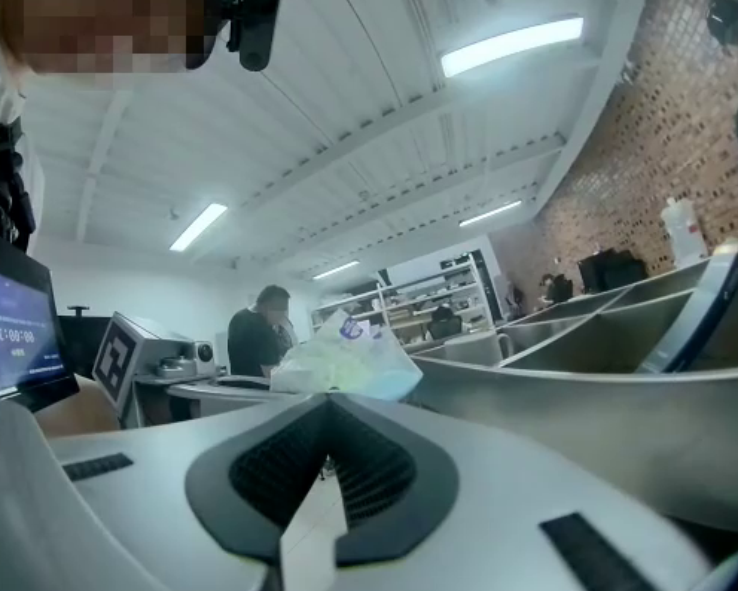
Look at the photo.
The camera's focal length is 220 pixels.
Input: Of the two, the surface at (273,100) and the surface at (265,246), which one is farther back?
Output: surface at (265,246)
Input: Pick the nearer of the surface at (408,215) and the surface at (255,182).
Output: surface at (255,182)
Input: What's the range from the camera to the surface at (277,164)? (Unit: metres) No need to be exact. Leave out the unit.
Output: 2.0
